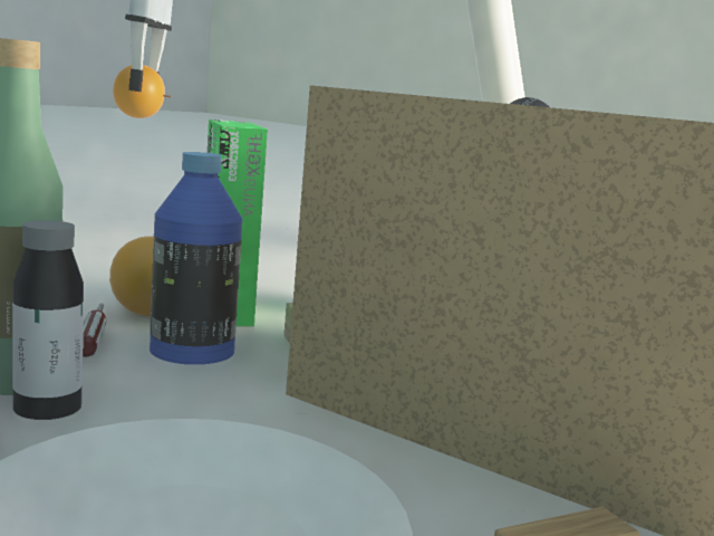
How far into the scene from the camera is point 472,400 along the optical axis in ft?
1.591

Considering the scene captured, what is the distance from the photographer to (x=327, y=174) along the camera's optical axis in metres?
0.525

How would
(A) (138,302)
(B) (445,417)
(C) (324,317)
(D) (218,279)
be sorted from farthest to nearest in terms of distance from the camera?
(A) (138,302) > (D) (218,279) > (C) (324,317) > (B) (445,417)

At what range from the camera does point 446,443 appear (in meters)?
0.499

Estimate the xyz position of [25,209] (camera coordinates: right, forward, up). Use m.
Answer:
(-0.213, 0.501, 0.038)

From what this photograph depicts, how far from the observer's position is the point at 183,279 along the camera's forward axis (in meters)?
0.597

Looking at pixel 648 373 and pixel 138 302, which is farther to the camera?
pixel 138 302

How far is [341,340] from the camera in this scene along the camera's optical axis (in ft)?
1.759

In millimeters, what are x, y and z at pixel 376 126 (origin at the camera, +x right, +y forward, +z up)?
(12, 498, 89)

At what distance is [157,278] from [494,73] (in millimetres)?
539

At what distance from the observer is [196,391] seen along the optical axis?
562mm

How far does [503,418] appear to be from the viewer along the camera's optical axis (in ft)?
1.557

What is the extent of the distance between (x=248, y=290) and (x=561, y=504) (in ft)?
1.168

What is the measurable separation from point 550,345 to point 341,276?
5.86 inches

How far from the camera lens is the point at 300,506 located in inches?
16.11

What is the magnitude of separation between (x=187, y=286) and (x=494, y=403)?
0.253m

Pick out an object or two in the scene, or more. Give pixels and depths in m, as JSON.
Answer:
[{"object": "screwdriver", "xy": [93, 331], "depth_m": 0.615}, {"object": "bottle", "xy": [195, 267], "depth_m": 0.595}]

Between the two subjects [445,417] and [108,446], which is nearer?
[108,446]
